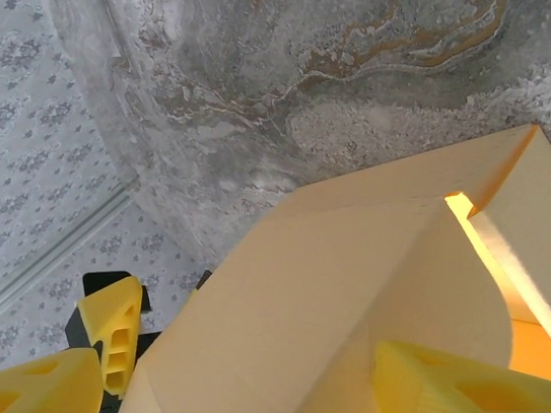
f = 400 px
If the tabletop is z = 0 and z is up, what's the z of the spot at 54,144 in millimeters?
roughly 59 millimeters
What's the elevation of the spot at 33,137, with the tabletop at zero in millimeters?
roughly 76 millimeters
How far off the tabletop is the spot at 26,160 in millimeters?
roughly 104 millimeters
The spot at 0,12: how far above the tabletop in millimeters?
roughly 29 millimeters
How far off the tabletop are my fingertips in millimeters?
roughly 114 millimeters
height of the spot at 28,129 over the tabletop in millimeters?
roughly 76 millimeters
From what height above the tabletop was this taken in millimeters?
roughly 119 millimeters
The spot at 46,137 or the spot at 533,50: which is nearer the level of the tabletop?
the spot at 533,50
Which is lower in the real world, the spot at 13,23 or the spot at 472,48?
the spot at 472,48
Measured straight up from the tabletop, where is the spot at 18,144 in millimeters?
roughly 99 millimeters
